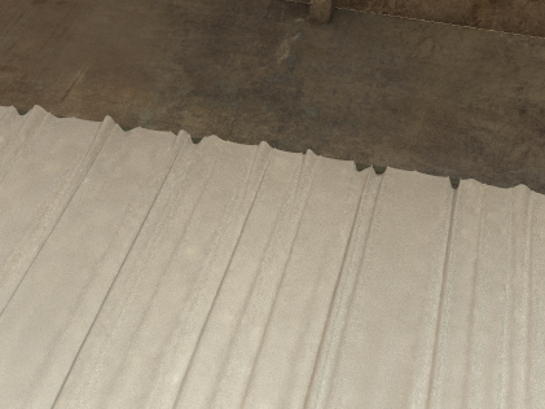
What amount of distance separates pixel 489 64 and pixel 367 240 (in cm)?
325

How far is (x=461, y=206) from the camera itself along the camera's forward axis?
827 cm

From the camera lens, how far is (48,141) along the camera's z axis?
8.64 metres

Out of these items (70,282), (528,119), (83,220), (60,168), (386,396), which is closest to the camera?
(386,396)

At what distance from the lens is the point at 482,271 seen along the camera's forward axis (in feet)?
25.0

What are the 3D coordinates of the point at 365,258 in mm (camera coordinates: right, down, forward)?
(629, 364, 7642)

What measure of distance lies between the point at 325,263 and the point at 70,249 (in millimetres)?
1691

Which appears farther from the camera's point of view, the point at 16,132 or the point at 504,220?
the point at 16,132

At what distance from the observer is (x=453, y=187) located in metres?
8.74

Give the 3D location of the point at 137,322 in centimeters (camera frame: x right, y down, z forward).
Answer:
(-83, 73, 704)

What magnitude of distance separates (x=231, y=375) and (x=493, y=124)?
3928 mm

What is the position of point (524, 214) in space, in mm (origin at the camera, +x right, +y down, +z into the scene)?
(1826, 71, 8173)

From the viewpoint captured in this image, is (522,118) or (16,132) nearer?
(16,132)

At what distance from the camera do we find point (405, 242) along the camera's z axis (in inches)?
310

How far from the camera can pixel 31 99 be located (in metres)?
9.46

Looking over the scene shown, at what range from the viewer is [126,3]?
11.0 metres

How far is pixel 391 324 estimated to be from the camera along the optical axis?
280 inches

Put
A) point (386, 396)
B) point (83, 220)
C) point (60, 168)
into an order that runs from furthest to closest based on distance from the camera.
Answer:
point (60, 168) > point (83, 220) > point (386, 396)

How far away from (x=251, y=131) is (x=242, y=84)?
29.4 inches

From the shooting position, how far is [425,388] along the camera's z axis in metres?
6.68

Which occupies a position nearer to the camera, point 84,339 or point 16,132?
point 84,339

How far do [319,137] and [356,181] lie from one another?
812 millimetres

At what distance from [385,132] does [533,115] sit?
136cm
